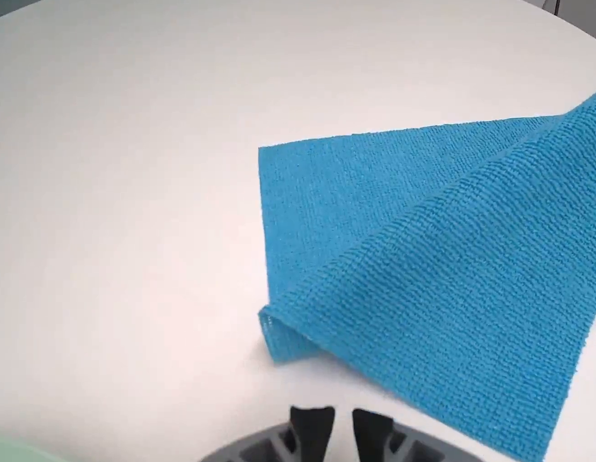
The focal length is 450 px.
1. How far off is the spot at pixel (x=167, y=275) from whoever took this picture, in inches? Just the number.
7.8
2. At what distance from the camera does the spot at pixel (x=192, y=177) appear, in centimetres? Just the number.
25.2
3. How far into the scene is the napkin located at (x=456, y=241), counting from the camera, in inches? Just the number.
6.5
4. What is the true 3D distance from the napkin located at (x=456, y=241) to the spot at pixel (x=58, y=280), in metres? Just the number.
0.178
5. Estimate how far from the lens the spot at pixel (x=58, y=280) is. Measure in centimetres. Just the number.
20.5
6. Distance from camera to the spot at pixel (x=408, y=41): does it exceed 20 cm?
yes
